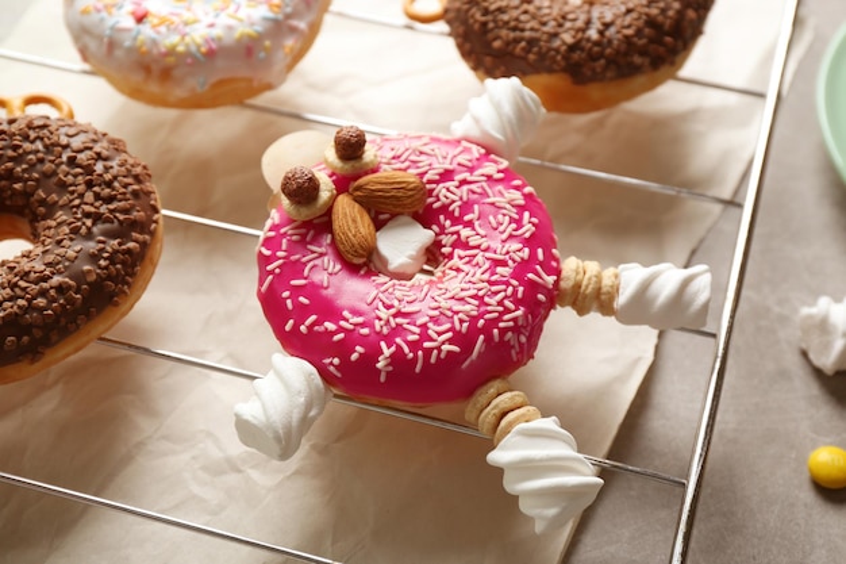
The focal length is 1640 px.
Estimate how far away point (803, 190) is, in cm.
56.0
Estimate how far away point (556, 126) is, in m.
0.568
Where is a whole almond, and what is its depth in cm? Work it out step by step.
Pixel: (389, 192)
Opposite edges: (350, 188), (426, 195)
Apparent span = √((426 − 350)² + (195 − 188)²) = 76 px
Actual span ≈ 2.2 cm
Distance from the camera = focal length × actual span / apparent span = 1640 × 2.2 / 76 = 47.5 cm
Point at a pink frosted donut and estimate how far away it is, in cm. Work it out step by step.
Pixel: (427, 306)
Opposite edges: (276, 336), (552, 230)
Apparent span = √((552 − 276)² + (336 − 230)²) = 296 px
Actual span ≈ 8.3 cm
Distance from the camera = focal length × actual span / apparent span = 1640 × 8.3 / 296 = 46.0 cm
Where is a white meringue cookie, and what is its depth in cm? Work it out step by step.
Pixel: (546, 472)
Opposite edges: (514, 428), (576, 515)
Apparent span = √((576 − 514)² + (515 − 428)²) = 107 px
Actual span ≈ 2.9 cm
Distance from the camera = focal length × actual span / apparent span = 1640 × 2.9 / 107 = 44.4 cm
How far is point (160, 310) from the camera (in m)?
0.522
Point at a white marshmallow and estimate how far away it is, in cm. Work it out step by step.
Pixel: (402, 248)
Opposite edges: (387, 275), (415, 221)
Apparent span = √((415 − 387)² + (275 − 221)²) = 61 px
Actual span ≈ 1.8 cm
Distance from the camera = focal length × actual span / apparent span = 1640 × 1.8 / 61 = 48.4 cm
